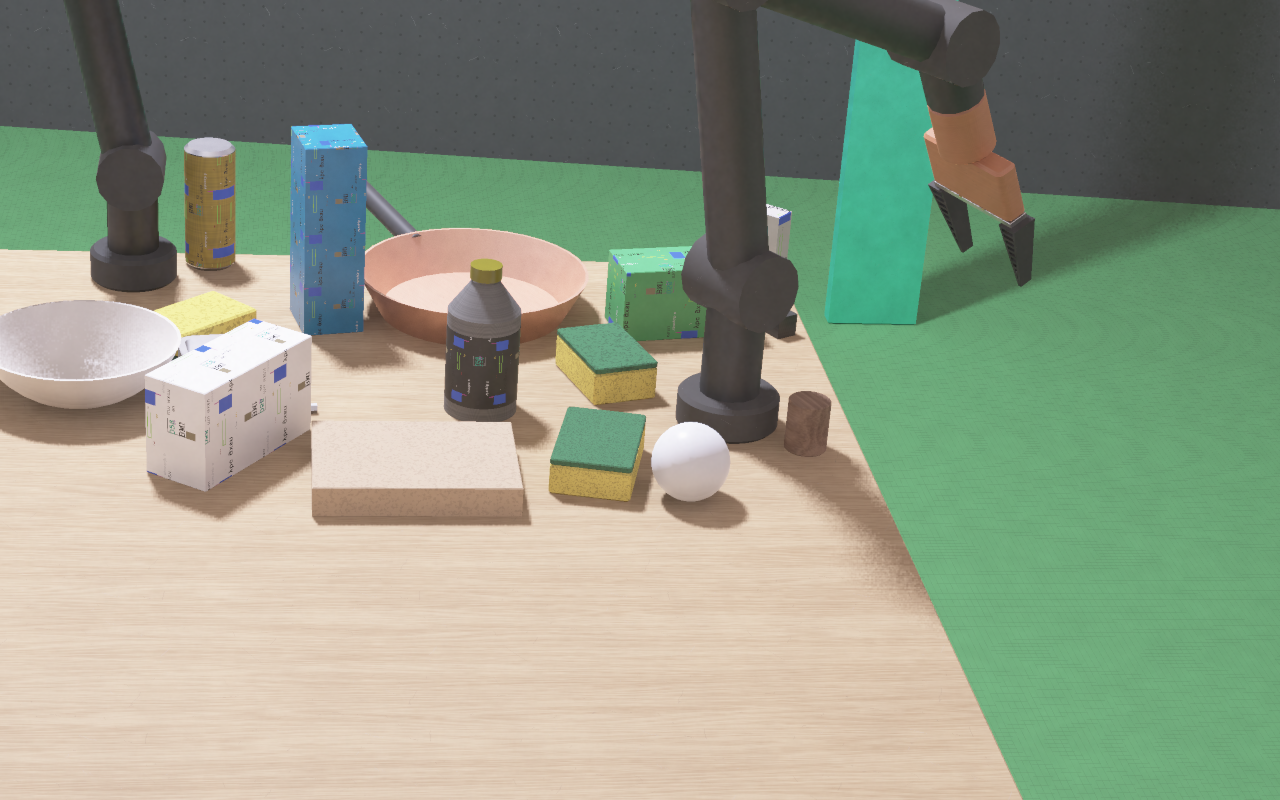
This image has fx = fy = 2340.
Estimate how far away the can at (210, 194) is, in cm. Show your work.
Real size ≈ 14.0 cm
Edge pixels: (210, 138), (210, 270)
Size in pixels = 270 - 138 = 132 px
Depth = focal length × real size / size in pixels = 2340 × 14.0 / 132 = 248.2 cm
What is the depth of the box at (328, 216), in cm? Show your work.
Real size ≈ 20.9 cm
Edge pixels: (327, 333), (329, 125)
Size in pixels = √((329 - 327)² + (333 - 125)²) = 208 px
Depth = focal length × real size / size in pixels = 2340 × 20.9 / 208 = 235.1 cm
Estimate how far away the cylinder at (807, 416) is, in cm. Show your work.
Real size ≈ 6.2 cm
Edge pixels: (803, 456), (811, 391)
Size in pixels = √((811 - 803)² + (456 - 391)²) = 65 px
Depth = focal length × real size / size in pixels = 2340 × 6.2 / 65 = 223.2 cm
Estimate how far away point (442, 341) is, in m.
2.354
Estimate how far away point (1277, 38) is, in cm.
548.3
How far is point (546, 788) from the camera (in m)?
1.667
